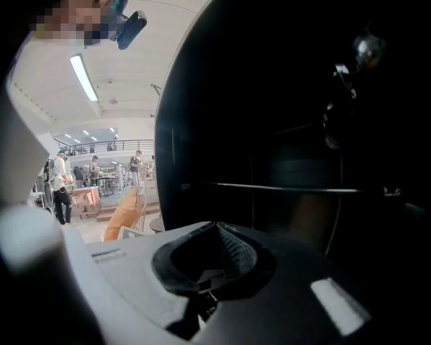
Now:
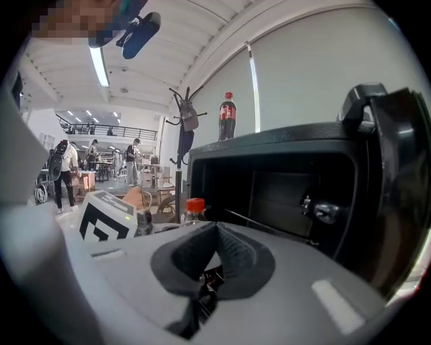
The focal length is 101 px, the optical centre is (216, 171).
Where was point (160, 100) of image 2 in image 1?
[150, 106]
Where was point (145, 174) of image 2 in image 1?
[148, 182]
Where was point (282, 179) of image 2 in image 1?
[287, 137]
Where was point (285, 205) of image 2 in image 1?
[300, 171]
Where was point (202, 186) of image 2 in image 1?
[171, 155]
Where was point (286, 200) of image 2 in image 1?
[299, 164]
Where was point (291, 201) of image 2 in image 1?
[307, 163]
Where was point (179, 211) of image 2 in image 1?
hidden
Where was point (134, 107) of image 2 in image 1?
[126, 117]
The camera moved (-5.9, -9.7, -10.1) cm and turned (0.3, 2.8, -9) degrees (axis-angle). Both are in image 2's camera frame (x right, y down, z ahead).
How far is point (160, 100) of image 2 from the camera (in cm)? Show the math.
Same point in image 1: (150, 106)
Lens distortion: too large to triangulate
Estimated depth ≈ 235.6 cm
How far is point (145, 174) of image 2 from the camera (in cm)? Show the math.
Same point in image 1: (148, 182)
Lens distortion: too large to triangulate
Estimated depth ≈ 288.3 cm
